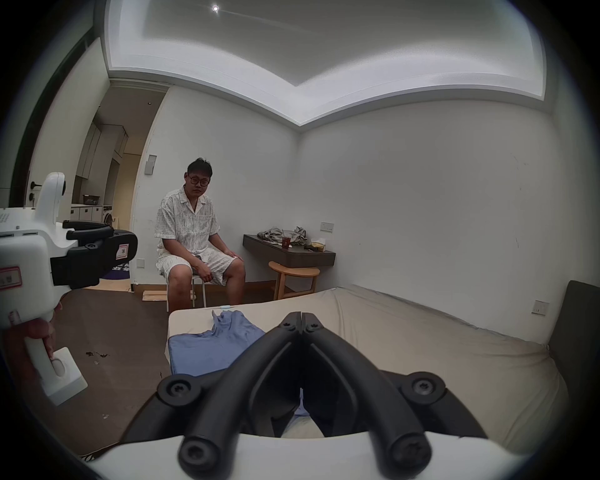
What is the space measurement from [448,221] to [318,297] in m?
1.138

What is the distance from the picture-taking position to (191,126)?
4.727 ft

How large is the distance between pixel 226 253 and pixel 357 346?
118.5 cm

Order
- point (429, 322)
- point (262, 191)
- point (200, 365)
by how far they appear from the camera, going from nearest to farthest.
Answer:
point (200, 365) → point (429, 322) → point (262, 191)

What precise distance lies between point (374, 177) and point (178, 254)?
68.37 inches

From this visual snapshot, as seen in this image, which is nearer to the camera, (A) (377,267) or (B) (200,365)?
(B) (200,365)

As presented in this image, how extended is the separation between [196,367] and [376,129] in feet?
7.087

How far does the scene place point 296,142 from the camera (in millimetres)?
2351

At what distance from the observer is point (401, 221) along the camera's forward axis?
1318mm

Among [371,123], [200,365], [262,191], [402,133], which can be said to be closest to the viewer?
[200,365]

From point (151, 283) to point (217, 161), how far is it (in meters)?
1.533

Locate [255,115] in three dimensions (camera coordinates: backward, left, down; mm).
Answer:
(-1881, 571, -1610)

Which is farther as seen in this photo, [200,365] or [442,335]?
[442,335]

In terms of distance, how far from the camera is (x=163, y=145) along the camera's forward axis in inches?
51.18

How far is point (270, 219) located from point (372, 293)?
5.061 ft

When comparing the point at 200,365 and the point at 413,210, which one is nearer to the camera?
the point at 200,365

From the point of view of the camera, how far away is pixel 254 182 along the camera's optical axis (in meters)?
2.079

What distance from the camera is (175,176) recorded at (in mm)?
1474

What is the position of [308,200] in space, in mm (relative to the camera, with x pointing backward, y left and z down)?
(-2165, -109, -501)

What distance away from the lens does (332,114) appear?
174.8 centimetres

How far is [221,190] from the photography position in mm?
1849

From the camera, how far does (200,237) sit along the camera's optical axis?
4.142 ft

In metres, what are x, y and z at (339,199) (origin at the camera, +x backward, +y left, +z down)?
(-1.818, -0.416, -0.430)
